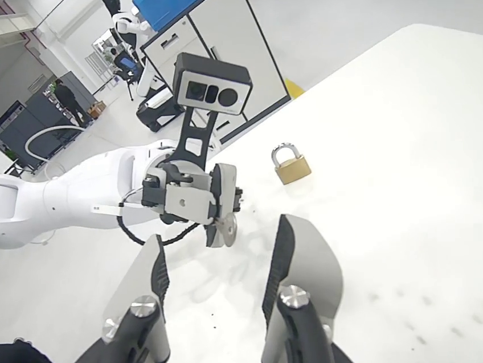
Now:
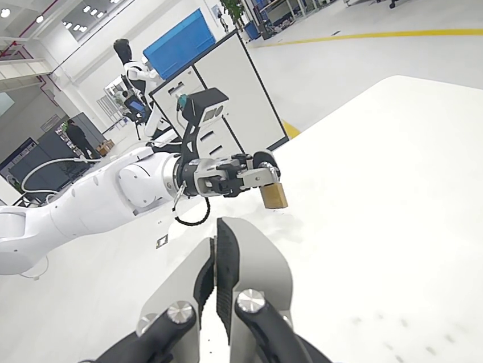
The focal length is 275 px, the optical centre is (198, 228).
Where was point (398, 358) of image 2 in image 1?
[420, 339]
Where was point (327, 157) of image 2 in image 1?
[341, 115]
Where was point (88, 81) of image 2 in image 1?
[75, 37]
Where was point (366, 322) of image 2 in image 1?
[384, 299]
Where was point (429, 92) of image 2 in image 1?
[455, 42]
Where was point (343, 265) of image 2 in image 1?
[359, 236]
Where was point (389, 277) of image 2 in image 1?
[410, 250]
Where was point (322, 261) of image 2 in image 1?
[335, 231]
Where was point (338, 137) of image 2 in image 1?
[352, 93]
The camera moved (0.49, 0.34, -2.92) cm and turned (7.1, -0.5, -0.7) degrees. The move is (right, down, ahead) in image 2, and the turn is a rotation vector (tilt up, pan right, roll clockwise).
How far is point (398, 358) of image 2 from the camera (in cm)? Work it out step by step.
Same point in image 1: (420, 339)
Lens distortion: too large to triangulate
Estimated depth ~ 21.0 cm
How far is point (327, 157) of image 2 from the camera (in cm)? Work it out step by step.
Same point in image 1: (341, 115)
Lens distortion: small
Without the rotation = (341, 115) rotated by (-7.1, 0.5, 0.7) degrees = (339, 154)
Disparity in x = 339 - 327 = 12 px
Pixels from centre = 339 - 198 = 141 px
Depth = (focal length * move right - pixels from centre * move ahead) / disparity = (275 * 0.49 - 141 * (-2.92)) / 12 = (134.75 - (-411.72)) / 12 = 546.47 / 12 = 45.5 cm
